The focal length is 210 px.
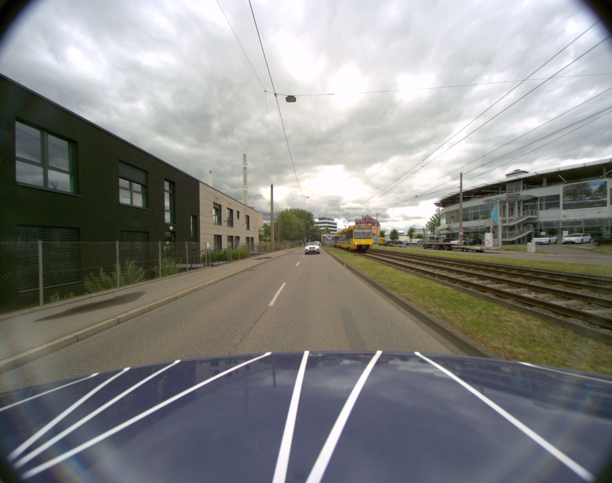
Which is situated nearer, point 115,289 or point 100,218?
point 115,289

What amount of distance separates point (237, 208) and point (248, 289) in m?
23.5

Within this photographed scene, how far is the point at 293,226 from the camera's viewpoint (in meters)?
57.1

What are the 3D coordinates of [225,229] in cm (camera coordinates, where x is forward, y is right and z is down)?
(2517, -958, -167)

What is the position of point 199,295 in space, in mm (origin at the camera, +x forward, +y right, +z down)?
(7554, -3802, 1797)

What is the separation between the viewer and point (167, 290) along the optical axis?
776 centimetres

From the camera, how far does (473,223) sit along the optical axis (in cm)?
4755

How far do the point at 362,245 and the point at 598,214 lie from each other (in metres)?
37.6

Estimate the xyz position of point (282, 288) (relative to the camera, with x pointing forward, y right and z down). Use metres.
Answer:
(7.99, -0.90, 1.64)

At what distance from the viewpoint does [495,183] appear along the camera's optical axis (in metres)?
42.3

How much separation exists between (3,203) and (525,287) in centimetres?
1770

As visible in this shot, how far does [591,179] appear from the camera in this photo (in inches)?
1301

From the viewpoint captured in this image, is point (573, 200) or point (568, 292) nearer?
point (568, 292)

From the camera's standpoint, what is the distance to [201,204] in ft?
65.8

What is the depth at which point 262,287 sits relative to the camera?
26.6ft

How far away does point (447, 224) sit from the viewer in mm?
55427

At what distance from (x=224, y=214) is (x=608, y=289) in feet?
88.2

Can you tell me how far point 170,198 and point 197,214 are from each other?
313 cm

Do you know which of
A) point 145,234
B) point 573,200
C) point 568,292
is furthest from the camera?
point 573,200

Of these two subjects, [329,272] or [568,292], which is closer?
[568,292]

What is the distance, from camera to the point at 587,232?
3306cm

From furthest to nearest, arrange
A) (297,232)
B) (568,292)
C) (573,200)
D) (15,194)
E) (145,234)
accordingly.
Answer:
(297,232), (573,200), (145,234), (15,194), (568,292)

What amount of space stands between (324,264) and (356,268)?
3.83m
